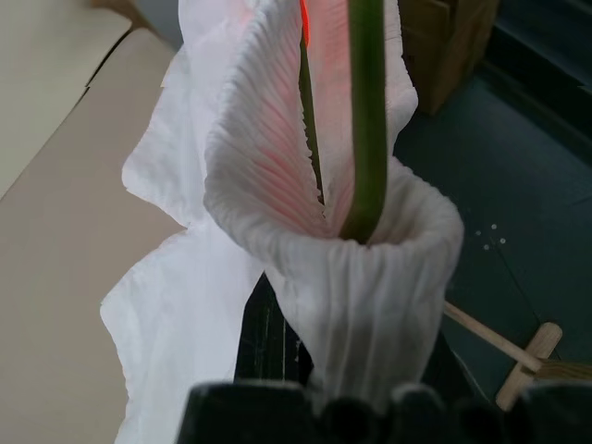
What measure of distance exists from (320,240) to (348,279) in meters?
0.010

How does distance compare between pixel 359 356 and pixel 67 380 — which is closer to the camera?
pixel 359 356

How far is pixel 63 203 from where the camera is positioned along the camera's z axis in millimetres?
396

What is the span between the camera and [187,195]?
340 mm

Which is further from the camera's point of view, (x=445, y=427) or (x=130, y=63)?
(x=130, y=63)

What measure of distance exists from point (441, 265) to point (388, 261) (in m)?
0.014

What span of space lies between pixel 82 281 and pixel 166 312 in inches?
4.35

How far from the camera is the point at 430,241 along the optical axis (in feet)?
0.279

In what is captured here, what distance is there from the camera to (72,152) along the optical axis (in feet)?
1.381

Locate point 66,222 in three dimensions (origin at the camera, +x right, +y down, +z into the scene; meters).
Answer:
(-0.238, 0.003, 0.386)

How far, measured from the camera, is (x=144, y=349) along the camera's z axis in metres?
0.303

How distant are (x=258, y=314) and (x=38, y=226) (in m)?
0.409

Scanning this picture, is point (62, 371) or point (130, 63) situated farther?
point (130, 63)

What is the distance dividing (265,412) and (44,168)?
476mm

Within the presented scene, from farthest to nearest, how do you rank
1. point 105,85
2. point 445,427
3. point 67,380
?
point 105,85 → point 67,380 → point 445,427

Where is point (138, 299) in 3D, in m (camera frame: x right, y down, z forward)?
(-0.132, 0.069, 0.317)

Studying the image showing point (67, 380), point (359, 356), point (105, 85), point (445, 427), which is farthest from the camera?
point (105, 85)

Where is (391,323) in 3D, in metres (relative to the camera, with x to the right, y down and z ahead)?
(0.022, 0.023, 0.081)

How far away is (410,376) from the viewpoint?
3.22 inches

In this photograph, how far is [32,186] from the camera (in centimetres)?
42.1

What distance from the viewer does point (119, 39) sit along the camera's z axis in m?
0.470

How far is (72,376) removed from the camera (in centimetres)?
32.0
